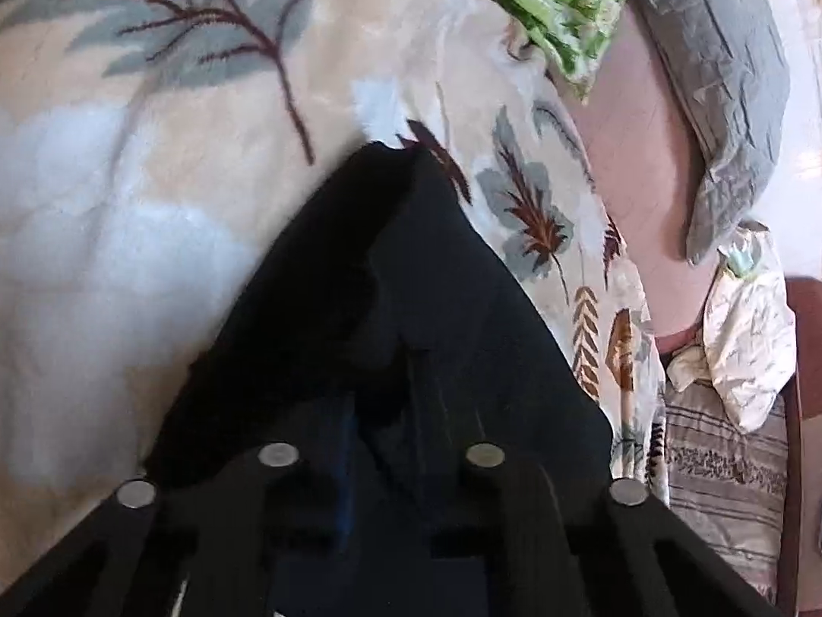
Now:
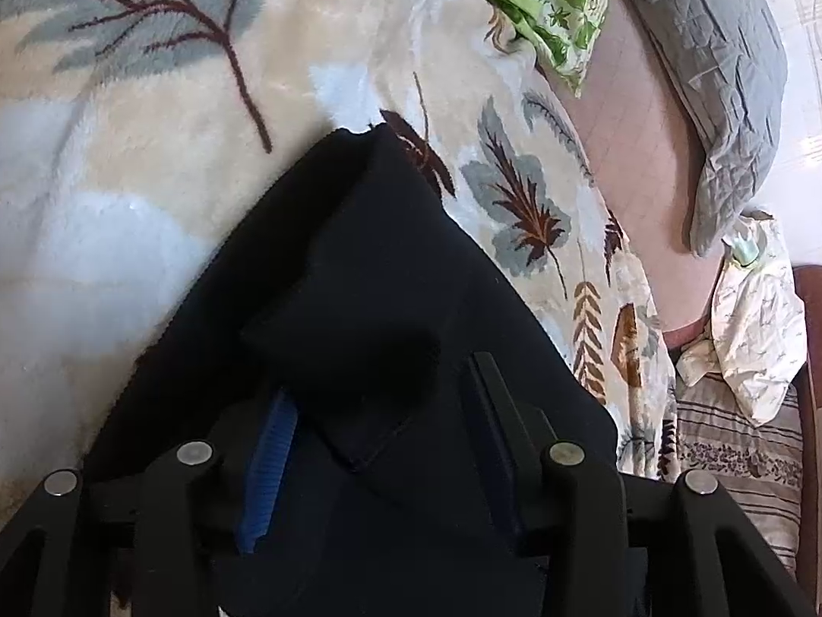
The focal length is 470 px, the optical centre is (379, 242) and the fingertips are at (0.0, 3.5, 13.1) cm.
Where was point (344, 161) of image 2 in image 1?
[386, 177]
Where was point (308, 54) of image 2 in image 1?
[350, 69]
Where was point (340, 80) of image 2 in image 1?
[376, 94]
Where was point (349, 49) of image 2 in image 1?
[386, 65]
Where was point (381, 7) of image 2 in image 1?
[416, 23]
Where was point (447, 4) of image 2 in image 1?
[470, 15]
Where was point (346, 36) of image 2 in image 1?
[384, 52]
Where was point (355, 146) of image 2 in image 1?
[395, 162]
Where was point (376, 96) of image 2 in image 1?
[403, 106]
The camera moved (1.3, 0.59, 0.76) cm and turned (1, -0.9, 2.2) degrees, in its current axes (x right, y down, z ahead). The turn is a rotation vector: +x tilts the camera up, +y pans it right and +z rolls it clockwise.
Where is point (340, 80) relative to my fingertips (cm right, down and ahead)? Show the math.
Same point in image 1: (376, 94)
Lens distortion: small
With the camera's turn undone = (376, 94) rotated by (-1, 0.9, -2.2) degrees = (378, 103)
Shift in x = 378 − 340 = 38 px
Pixels from centre = 378 − 379 = -1 px
Depth = (focal length × move right − pixels from centre × move ahead) ÷ shift = (470 × 1.3 − (-1) × 0.76) ÷ 38 = (611 − (-0.76)) ÷ 38 = 611.76 ÷ 38 = 16.1 cm
Right of the camera ≈ -1.4 cm
Down from the camera ≈ -5.8 cm
Offset = (right, down, depth) − fingertips = (-1.4, -5.8, 16.1) − (0.0, 3.5, 13.1) = (-1.4, -9.3, 3.0) cm
If I closed now, would that point be between the fingertips? no
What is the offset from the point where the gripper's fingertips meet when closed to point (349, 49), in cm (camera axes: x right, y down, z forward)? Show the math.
Same point in image 1: (386, 65)
Lens distortion: small
With the camera's turn undone = (386, 65) rotated by (-1, 0.9, -2.2) degrees = (387, 74)
Shift in x = 387 − 349 = 38 px
Pixels from centre = 387 − 379 = 8 px
Depth = (focal length × move right − pixels from centre × move ahead) ÷ shift = (470 × 1.3 − 8 × 0.76) ÷ 38 = (611 − 6.08) ÷ 38 = 604.92 ÷ 38 = 15.9 cm
Right of the camera ≈ -1.1 cm
Down from the camera ≈ -6.9 cm
Offset = (right, down, depth) − fingertips = (-1.1, -6.9, 15.9) − (0.0, 3.5, 13.1) = (-1.1, -10.4, 2.8) cm
If I closed now, would that point be between the fingertips? no
